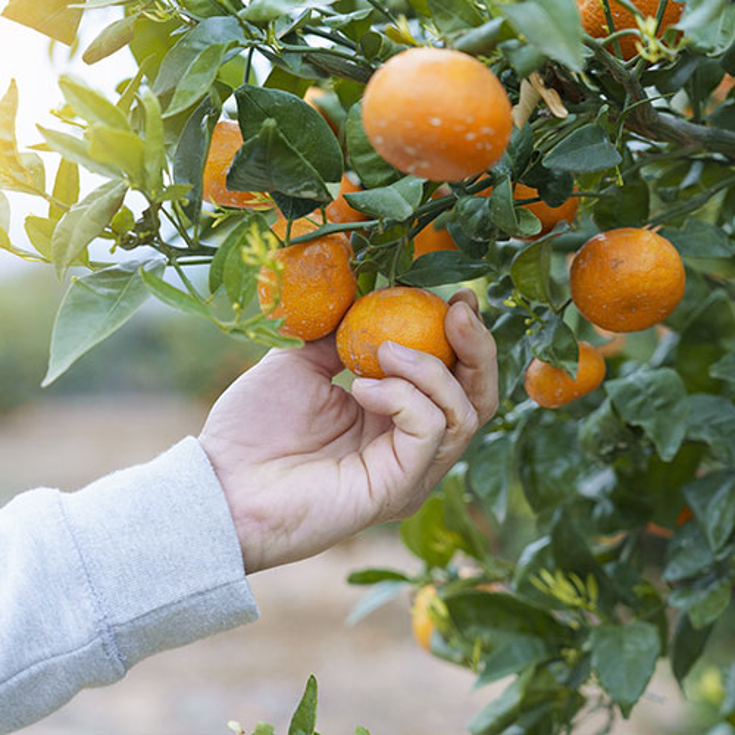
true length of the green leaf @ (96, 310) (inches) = 3.1
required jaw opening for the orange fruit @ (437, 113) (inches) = 2.5
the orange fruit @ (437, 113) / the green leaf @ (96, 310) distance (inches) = 7.5
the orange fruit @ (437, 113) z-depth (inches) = 22.1
